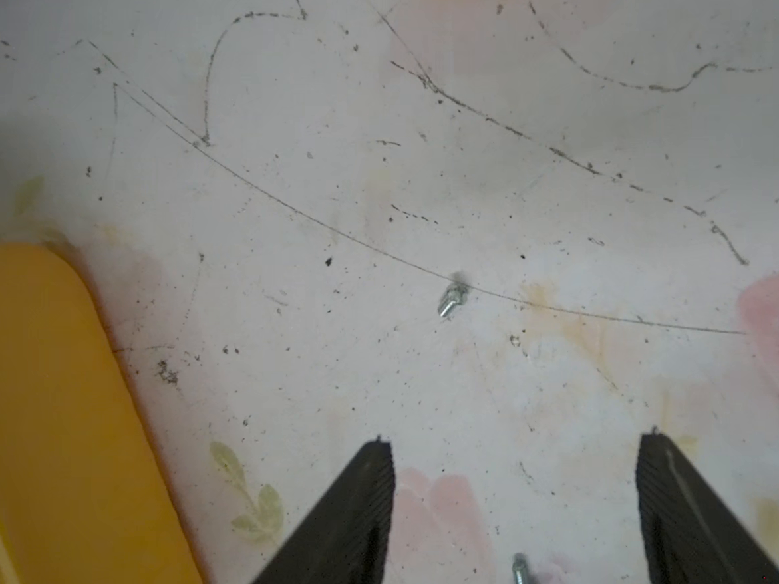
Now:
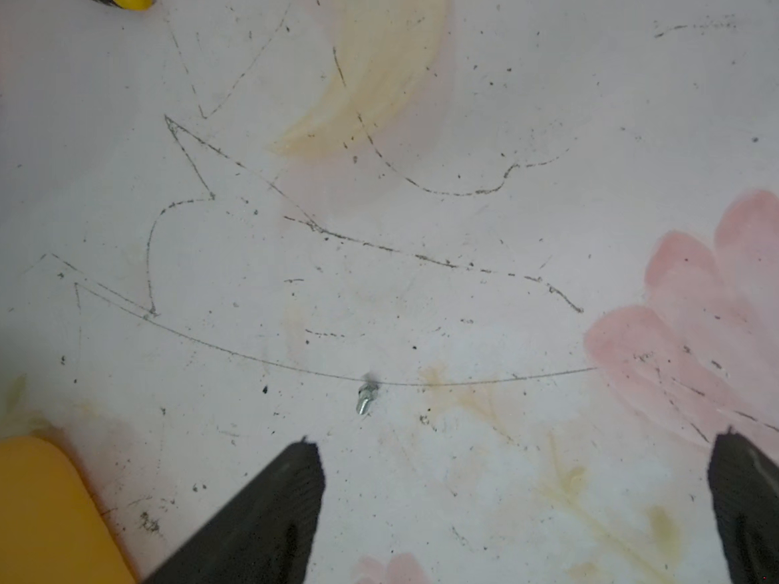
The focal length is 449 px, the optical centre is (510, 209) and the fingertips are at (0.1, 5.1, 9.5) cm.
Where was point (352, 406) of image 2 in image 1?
[432, 306]
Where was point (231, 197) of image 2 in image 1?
[327, 22]
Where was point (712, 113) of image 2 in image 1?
out of view
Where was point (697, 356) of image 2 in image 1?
out of view
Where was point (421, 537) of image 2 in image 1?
[481, 464]
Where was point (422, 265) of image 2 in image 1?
[555, 161]
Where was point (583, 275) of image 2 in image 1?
[761, 221]
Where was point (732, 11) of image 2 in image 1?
out of view
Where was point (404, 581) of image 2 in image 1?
[450, 502]
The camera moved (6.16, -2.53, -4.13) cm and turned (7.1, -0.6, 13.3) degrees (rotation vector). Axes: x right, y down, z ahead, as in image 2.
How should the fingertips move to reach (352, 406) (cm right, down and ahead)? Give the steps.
Same point in image 1: (432, 306)
Lens distortion: small
Without the rotation = (432, 306) rotated by (-7.1, 0.6, -13.3) degrees = (466, 381)
Disparity in x = 466 − 352 = 114 px
Pixels from centre = 466 − 510 = -44 px
Depth = (focal length × move right − pixels from centre × move ahead) ÷ disparity = (449 × 6.16 − (-44) × (-4.13)) ÷ 114 = (2765.84 − 181.72) ÷ 114 = 2584.12 ÷ 114 = 22.7 cm
Right of the camera ≈ -8.0 cm
Down from the camera ≈ 9.3 cm
From the fingertips = (right, down, depth) − fingertips = (-8.0, 9.3, 22.7) − (0.1, 5.1, 9.5) = (-8.1, 4.2, 13.2) cm
If I closed now, would that point be between the fingertips? no
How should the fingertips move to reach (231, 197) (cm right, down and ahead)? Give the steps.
Same point in image 1: (327, 22)
Lens distortion: small
Without the rotation = (327, 22) rotated by (-7.1, 0.6, -13.3) degrees = (309, 128)
Disparity in x = 309 − 231 = 78 px
Pixels from centre = 309 − 510 = -201 px
Depth = (focal length × move right − pixels from centre × move ahead) ÷ disparity = (449 × 6.16 − (-201) × (-4.13)) ÷ 78 = (2765.84 − 830.13) ÷ 78 = 1935.71 ÷ 78 = 24.8 cm
Right of the camera = (x − centre x) × depth ÷ focal length = (231 − 510) × 24.8 ÷ 449 = -15.4 cm
Down from the camera = (y − centre y) × depth ÷ focal length = (197 − 209) × 24.8 ÷ 449 = -0.7 cm
From the fingertips = (right, down, depth) − fingertips = (-15.4, -0.7, 24.8) − (0.1, 5.1, 9.5) = (-15.5, -5.8, 15.3) cm
If I closed now, would that point be between the fingertips? no
